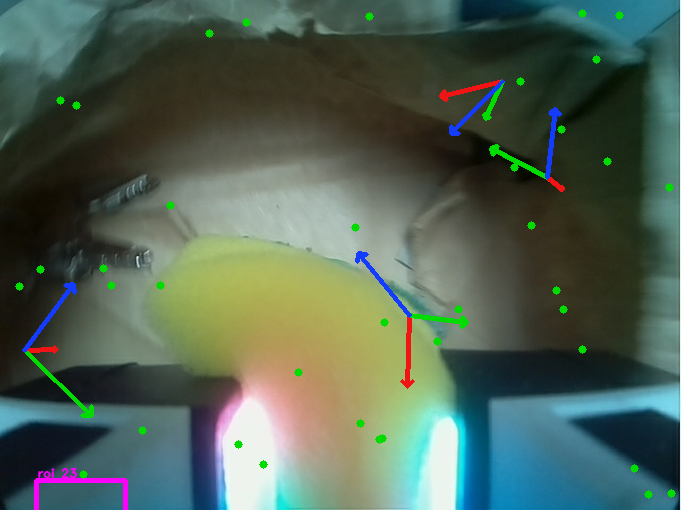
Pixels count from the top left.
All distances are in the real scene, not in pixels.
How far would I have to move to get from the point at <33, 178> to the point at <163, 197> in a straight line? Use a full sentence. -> Measured point to point, the point at <33, 178> and the point at <163, 197> are 2.0 inches apart.
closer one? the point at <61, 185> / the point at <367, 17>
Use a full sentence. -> Comparing the point at <61, 185> and the point at <367, 17>, the smaller distance from the camera belongs to the point at <367, 17>.
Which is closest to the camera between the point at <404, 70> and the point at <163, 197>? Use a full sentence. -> In the comparison between the point at <404, 70> and the point at <163, 197>, the closer to the camera is the point at <404, 70>.
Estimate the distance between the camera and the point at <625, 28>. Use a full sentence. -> Along the camera's viewing axis, the point at <625, 28> is 2.6 inches out.
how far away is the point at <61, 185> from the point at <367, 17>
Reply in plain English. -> Straight-line distance, the point at <367, 17> to the point at <61, 185>: 5.7 inches.
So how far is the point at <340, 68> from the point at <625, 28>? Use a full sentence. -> distance from the point at <340, 68> to the point at <625, 28> is roughly 3.5 inches
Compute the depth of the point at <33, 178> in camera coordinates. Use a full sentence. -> The z-distance from the camera to the point at <33, 178> is 5.2 inches.
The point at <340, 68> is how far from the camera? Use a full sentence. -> Seen from the camera, the point at <340, 68> lies at a depth of 5.0 inches.
